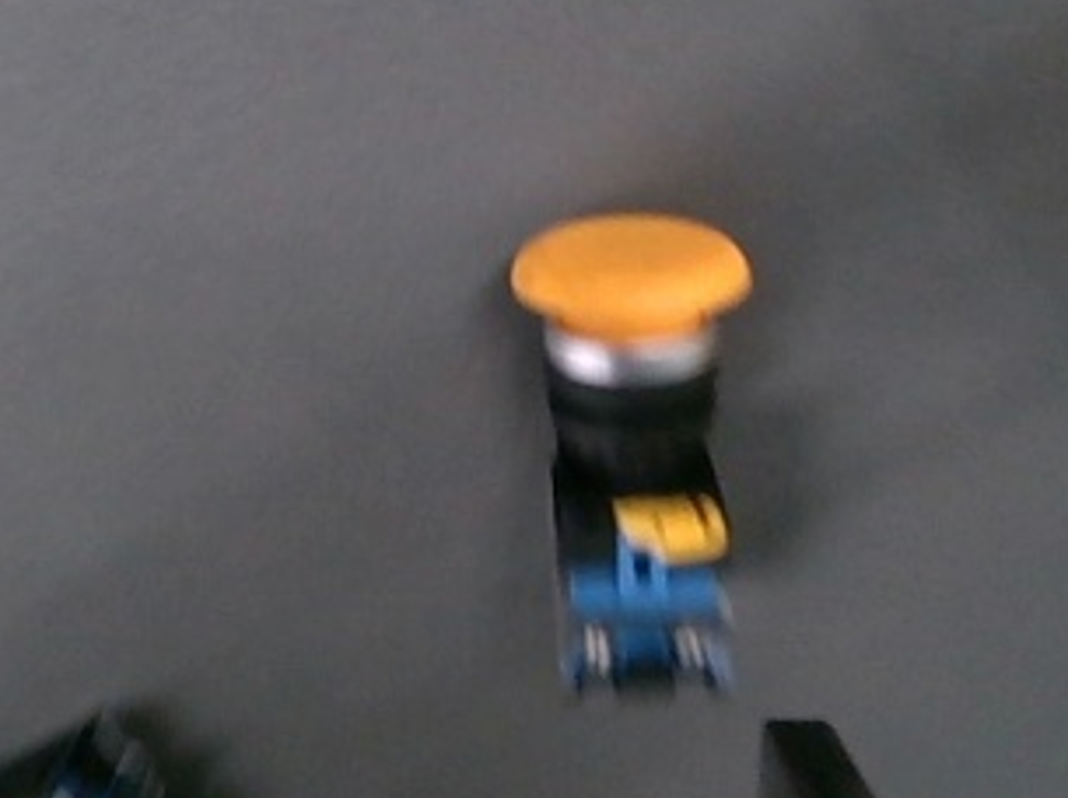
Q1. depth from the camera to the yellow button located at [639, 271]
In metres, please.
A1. 0.220

